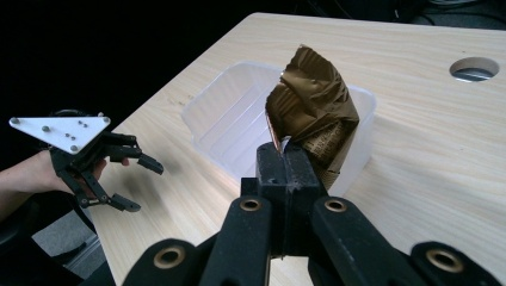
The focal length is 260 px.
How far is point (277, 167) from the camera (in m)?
0.09
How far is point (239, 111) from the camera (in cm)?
42.1
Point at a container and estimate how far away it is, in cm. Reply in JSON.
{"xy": [223, 114], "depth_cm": 40.6}
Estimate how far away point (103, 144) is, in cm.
36.2
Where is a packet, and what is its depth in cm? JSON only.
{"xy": [312, 114], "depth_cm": 10.3}
